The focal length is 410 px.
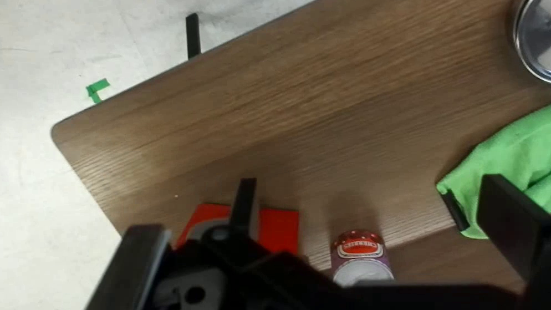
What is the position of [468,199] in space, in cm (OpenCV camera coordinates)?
(20.7, 4.8, 42.6)

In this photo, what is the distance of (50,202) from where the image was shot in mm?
1491

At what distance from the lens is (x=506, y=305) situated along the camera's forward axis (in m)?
0.084

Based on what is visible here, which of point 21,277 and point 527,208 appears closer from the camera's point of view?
point 527,208

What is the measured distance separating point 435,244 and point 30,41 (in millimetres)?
1271

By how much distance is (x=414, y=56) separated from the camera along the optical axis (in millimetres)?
383

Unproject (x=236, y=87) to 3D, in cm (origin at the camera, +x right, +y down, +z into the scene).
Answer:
(-3.9, -6.9, 41.4)

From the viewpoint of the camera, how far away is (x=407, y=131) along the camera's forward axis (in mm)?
411

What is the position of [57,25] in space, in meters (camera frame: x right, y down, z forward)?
(-0.622, -0.374, 1.209)

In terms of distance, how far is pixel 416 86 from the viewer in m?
0.392

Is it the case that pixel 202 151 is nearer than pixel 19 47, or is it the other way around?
pixel 202 151

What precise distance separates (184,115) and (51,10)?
1000mm

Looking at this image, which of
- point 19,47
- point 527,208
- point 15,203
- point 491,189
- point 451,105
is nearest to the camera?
point 527,208

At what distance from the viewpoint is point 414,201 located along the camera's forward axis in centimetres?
44.2

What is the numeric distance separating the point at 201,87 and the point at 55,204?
1305 millimetres

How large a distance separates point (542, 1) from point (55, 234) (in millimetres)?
1650

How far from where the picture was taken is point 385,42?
15.00 inches

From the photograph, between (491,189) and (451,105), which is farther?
(451,105)

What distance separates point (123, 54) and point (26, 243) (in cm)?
86.1

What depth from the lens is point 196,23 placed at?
1117 millimetres

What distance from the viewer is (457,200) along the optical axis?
433 millimetres

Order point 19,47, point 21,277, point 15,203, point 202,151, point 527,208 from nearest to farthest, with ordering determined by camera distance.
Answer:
point 527,208 → point 202,151 → point 19,47 → point 15,203 → point 21,277

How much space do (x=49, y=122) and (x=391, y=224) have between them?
4.106 feet
